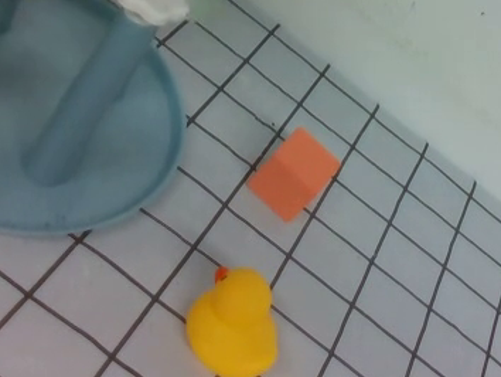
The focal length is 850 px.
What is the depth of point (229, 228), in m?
0.45
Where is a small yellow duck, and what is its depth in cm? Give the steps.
Location: (229, 329)
Edge pixels: (187, 323), (273, 323)
Size in pixels = 273 − 187 = 86 px
Physical size ≈ 4.0 cm
Depth = focal length × physical size ÷ size in pixels = 850 × 4.0 ÷ 86 = 39.5 cm
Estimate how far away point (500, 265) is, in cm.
55.7
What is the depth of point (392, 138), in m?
0.57
